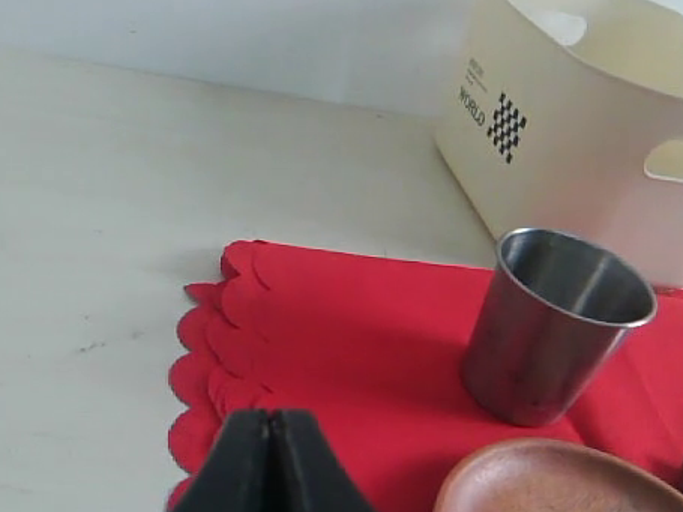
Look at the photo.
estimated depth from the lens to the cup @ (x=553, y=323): 330 mm
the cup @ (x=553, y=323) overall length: 96 mm
